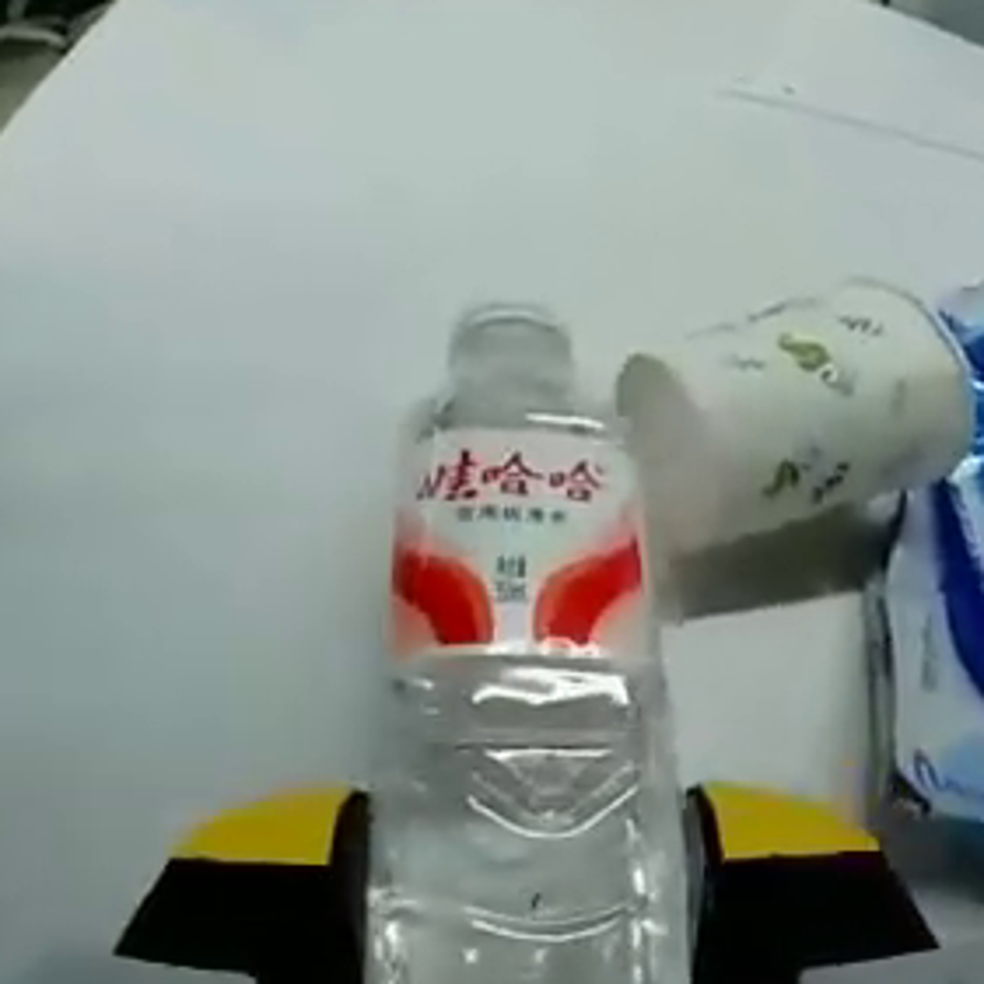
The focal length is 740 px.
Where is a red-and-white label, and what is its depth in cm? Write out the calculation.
Position in the image: (520, 523)
Endpoints: (397, 541), (639, 541)
Apparent size = 639 - 397 = 242 px
Physical size: about 4.5 cm
Depth = focal length * physical size / apparent size = 740 * 4.5 / 242 = 13.8 cm
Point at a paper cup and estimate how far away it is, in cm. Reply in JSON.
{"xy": [817, 404], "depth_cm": 16.8}
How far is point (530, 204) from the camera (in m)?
0.304
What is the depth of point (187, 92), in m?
0.340
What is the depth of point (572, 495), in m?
0.139
